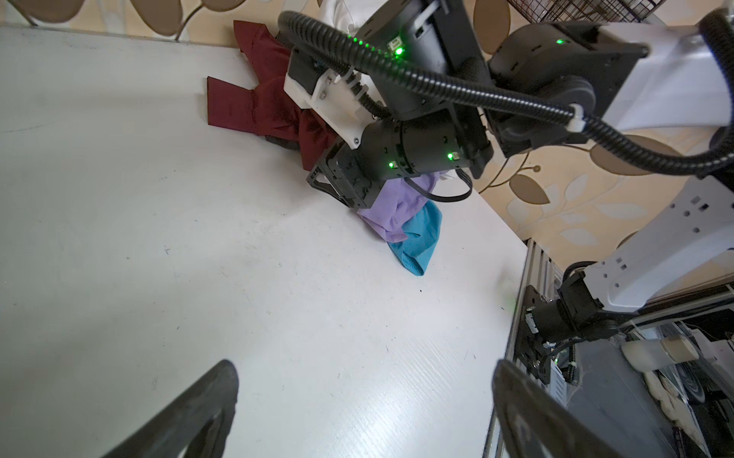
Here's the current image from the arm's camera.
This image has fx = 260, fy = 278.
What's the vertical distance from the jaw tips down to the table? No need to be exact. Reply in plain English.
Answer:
I'd estimate 18 centimeters.
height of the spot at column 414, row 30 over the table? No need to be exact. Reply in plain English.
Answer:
It's 25 centimeters up.
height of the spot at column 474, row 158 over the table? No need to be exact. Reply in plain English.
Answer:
Its height is 21 centimeters.
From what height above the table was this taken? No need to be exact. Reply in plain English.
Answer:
The camera is at 28 centimeters.
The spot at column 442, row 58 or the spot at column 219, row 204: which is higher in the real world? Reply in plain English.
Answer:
It's the spot at column 442, row 58.
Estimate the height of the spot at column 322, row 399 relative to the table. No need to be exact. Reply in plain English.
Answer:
Its height is 0 centimeters.
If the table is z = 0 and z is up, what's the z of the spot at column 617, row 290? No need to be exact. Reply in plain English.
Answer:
Its height is 16 centimeters.
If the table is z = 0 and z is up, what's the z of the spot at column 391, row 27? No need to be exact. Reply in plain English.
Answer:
Its height is 24 centimeters.
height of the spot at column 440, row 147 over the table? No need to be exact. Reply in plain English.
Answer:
It's 20 centimeters up.
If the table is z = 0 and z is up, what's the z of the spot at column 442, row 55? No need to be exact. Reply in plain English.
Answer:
It's 25 centimeters up.
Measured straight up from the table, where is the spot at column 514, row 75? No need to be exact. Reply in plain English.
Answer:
It's 26 centimeters up.
